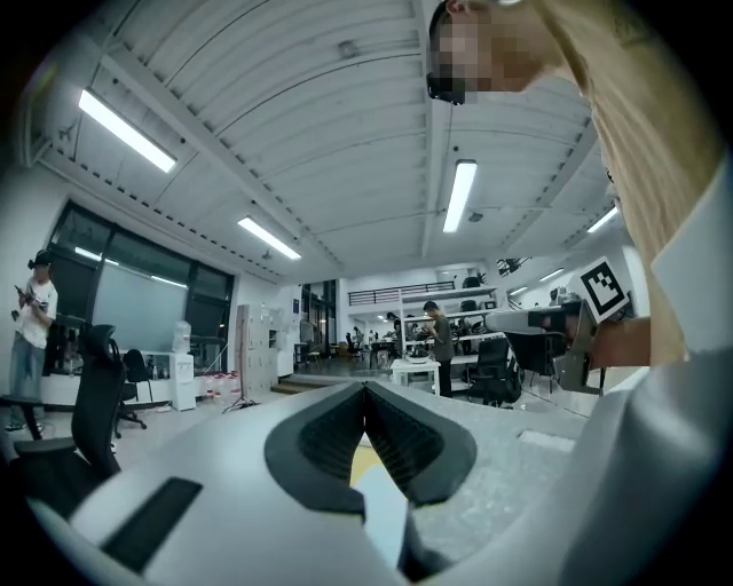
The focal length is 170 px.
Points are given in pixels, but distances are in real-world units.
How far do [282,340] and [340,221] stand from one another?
344.3 cm

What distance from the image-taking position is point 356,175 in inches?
80.28

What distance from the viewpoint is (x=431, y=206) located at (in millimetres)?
2465

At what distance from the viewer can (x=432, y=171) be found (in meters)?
1.824

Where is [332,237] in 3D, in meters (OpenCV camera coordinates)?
(-0.713, -1.154, 3.429)

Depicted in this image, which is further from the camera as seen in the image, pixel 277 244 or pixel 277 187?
pixel 277 244

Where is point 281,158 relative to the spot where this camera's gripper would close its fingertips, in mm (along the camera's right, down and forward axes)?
(-1046, -1683, 1535)

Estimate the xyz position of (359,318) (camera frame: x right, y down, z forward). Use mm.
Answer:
(-303, 920, 6212)

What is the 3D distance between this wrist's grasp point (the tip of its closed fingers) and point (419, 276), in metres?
5.842

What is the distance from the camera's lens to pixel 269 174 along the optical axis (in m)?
1.833

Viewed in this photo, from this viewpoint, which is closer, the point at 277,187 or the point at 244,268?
the point at 277,187

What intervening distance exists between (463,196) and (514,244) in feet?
8.759

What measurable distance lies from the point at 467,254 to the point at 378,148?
368.3 centimetres

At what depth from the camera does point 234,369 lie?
10.709 feet

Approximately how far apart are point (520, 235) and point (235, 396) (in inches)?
269.45

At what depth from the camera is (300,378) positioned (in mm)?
4043

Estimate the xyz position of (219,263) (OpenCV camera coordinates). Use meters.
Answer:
(-3.494, -0.702, 3.331)

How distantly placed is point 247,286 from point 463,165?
5.171 m

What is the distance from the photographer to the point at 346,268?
4.813 metres

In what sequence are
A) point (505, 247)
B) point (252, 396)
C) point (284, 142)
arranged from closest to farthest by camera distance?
point (284, 142) → point (252, 396) → point (505, 247)

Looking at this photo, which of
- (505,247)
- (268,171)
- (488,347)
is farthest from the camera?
(505,247)

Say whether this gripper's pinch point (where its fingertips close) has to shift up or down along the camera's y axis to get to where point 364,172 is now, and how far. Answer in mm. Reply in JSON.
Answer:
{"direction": "up", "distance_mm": 1638}

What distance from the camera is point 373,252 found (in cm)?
416.8

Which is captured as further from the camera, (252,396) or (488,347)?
(252,396)

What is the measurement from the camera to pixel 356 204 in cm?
257.4

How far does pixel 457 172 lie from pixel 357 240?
237.8cm

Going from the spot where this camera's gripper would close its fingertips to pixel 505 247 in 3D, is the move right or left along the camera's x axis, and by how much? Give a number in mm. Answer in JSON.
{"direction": "right", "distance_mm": 3487}
